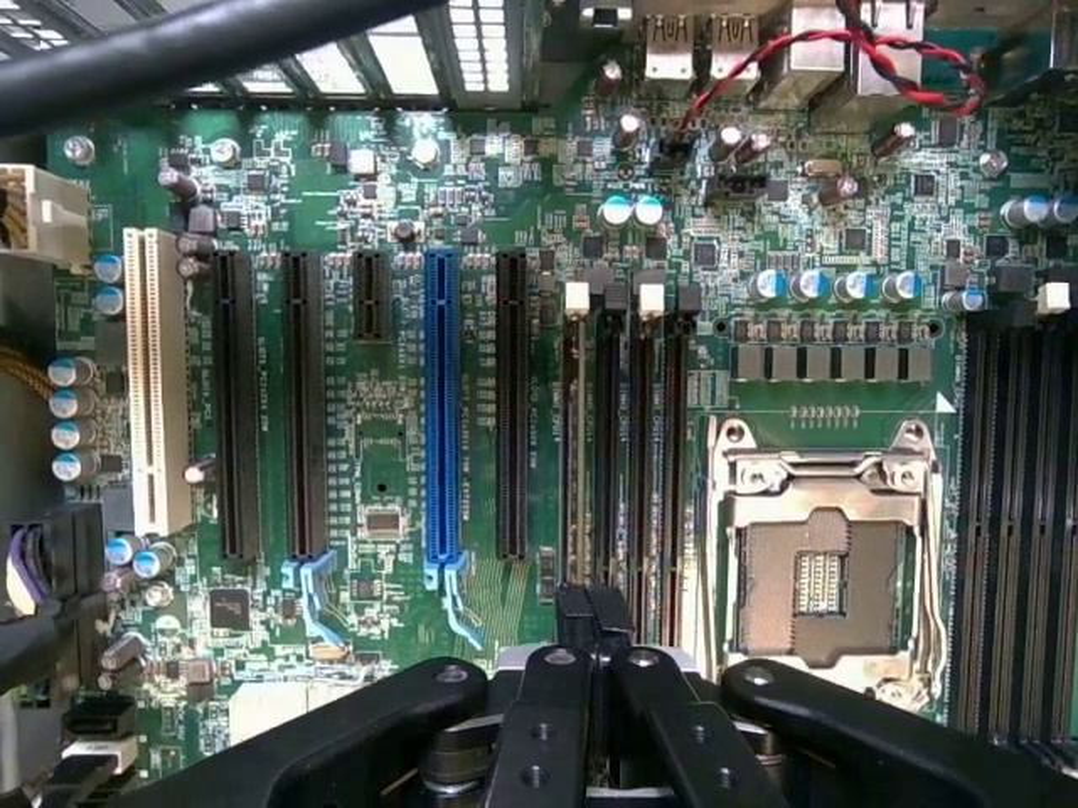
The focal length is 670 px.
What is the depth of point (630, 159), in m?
0.197
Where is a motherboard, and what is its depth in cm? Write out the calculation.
Pixel: (410, 371)
Edge pixels: (54, 440), (964, 372)
Size in the image = √((964 - 54)² + (440 - 372)²) = 913 px
Physical size ≈ 27.2 cm
Depth = focal length · physical size / size in the image = 670 · 27.2 / 913 = 20.0 cm
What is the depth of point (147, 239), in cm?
17.9
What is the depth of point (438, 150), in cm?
19.5
